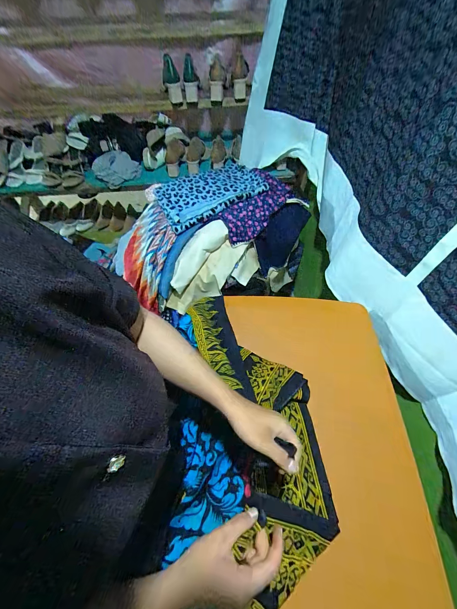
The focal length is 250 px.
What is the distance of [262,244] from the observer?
91.2 cm

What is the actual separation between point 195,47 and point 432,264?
43.22 inches

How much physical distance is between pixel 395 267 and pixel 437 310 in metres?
0.124

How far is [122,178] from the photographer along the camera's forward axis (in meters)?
1.094

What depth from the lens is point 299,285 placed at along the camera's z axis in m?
1.470

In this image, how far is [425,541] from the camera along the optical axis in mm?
450

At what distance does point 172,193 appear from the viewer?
90.5cm

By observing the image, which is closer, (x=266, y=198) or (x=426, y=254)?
(x=426, y=254)

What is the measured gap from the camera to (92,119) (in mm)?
1080

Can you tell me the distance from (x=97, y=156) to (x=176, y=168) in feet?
1.173

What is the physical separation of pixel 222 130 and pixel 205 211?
2.169 ft

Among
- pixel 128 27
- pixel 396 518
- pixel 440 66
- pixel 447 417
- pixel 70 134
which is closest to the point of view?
pixel 440 66

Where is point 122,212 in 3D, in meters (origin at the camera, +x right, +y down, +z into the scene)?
(-0.658, -0.571, 1.556)

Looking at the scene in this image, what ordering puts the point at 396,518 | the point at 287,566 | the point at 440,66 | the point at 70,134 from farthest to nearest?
the point at 70,134 → the point at 396,518 → the point at 440,66 → the point at 287,566

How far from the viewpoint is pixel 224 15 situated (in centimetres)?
77.0

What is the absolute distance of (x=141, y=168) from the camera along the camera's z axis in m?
1.118

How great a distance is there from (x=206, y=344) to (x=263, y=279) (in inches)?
20.37

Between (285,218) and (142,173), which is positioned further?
(142,173)

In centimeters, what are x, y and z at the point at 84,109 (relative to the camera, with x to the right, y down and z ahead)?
(-59.9, -80.9, 104.3)

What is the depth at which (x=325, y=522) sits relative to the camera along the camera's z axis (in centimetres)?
43.1

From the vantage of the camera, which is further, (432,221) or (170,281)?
(170,281)

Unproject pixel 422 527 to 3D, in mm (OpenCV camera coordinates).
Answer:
(358, 411, 463)

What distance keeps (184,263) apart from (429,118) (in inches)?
26.79
